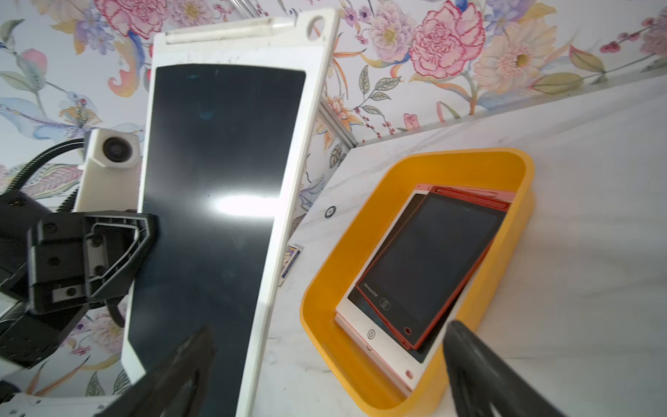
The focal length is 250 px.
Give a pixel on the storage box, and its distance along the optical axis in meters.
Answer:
(521, 205), 0.285 meters

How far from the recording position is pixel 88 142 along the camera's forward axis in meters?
0.200

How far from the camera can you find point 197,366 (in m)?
0.085

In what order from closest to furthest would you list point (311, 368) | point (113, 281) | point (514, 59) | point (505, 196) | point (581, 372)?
point (113, 281) → point (581, 372) → point (505, 196) → point (311, 368) → point (514, 59)

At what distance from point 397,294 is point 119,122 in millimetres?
725

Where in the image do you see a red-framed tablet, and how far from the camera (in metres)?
[434, 266], 0.349 metres

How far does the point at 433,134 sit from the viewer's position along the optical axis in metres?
0.608

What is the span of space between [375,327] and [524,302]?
184 mm

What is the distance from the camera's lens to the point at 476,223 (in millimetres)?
351

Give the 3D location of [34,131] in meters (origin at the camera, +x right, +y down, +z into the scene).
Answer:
(-0.644, -0.154, 0.502)

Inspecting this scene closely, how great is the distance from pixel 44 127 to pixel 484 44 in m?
0.923

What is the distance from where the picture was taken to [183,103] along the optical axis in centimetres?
14.5

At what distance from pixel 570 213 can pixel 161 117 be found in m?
0.431

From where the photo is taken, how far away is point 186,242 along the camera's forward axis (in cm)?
14.4

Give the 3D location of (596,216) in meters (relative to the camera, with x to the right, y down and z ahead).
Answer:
(0.295, 0.008, 0.287)

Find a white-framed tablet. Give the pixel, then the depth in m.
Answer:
(377, 335), 0.356 m

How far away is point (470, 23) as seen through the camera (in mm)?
448

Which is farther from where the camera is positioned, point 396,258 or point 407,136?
point 407,136

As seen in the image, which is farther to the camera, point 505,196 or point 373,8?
point 373,8

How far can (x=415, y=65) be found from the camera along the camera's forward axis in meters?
0.568
